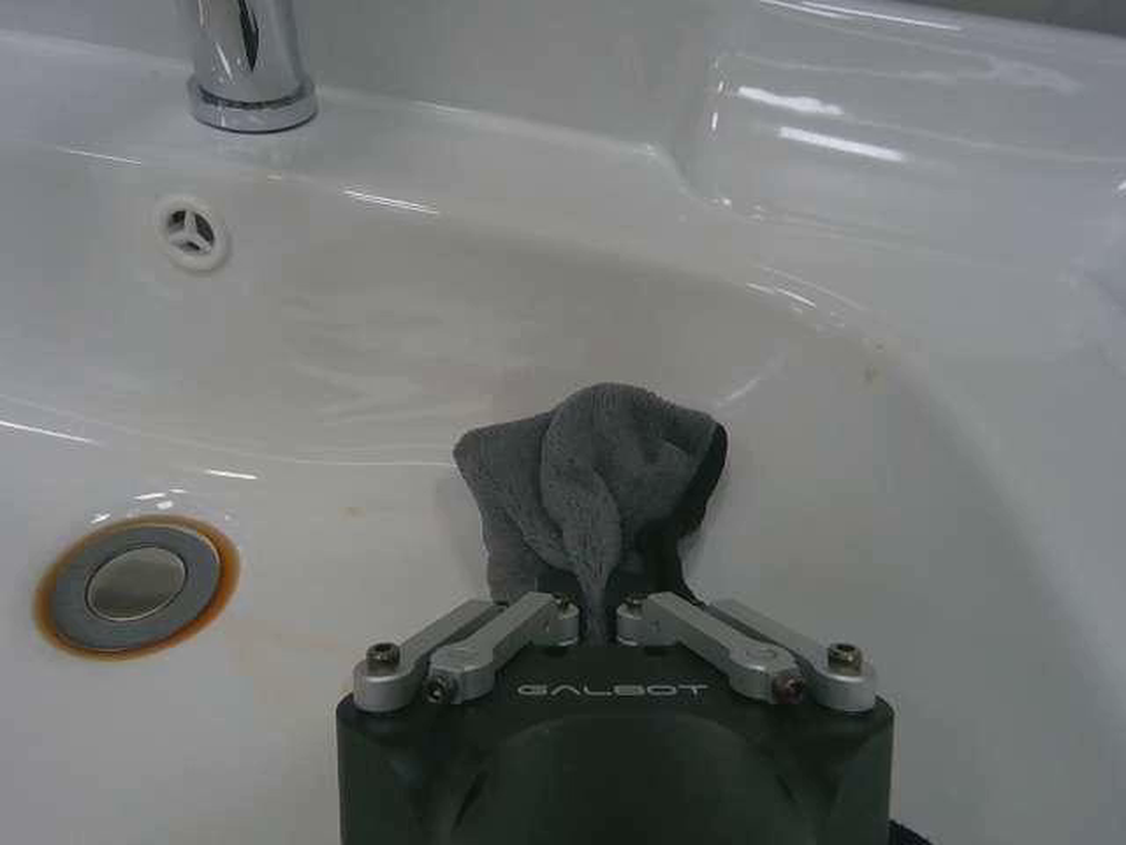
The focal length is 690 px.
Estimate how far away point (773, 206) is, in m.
0.286
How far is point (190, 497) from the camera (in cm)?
29.0
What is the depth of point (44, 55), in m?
0.303
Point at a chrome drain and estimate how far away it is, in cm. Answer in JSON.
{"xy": [143, 581], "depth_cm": 26.8}
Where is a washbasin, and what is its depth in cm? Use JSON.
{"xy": [431, 271], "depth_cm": 26.1}
